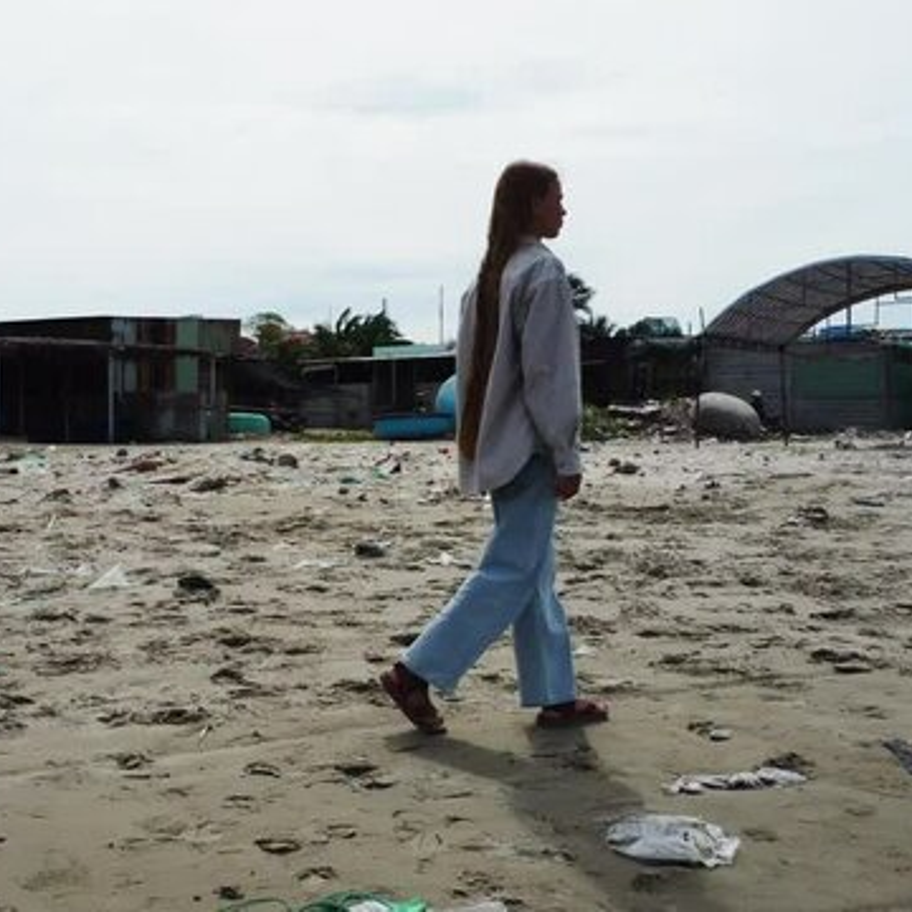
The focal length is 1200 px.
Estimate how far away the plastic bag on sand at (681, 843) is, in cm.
240.6
